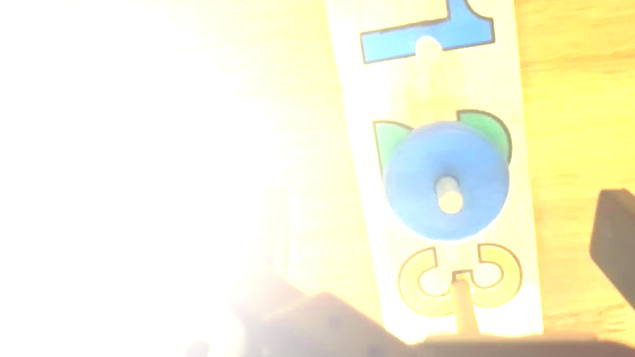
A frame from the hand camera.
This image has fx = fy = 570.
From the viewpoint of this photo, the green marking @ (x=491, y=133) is 7 inches away.
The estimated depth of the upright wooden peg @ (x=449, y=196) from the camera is 7 inches.
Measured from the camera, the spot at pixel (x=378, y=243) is 8 inches away.
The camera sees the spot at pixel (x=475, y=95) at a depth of 7 inches.
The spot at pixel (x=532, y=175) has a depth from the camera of 7 inches.
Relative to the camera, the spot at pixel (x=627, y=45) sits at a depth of 7 inches.
